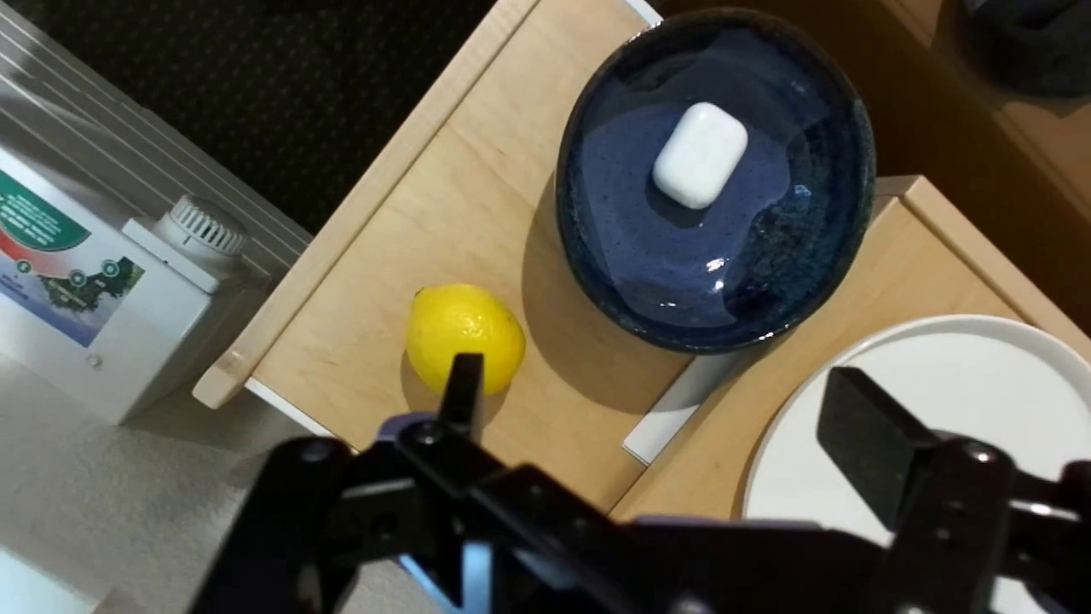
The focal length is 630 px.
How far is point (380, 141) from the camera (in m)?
1.03
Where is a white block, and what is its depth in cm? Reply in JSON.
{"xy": [701, 156], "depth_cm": 36.9}
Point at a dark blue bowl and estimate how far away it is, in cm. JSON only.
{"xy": [655, 281], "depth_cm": 39.4}
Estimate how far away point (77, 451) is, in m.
0.45
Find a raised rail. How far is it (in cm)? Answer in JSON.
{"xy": [358, 208], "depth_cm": 39.1}
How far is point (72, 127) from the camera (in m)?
0.59
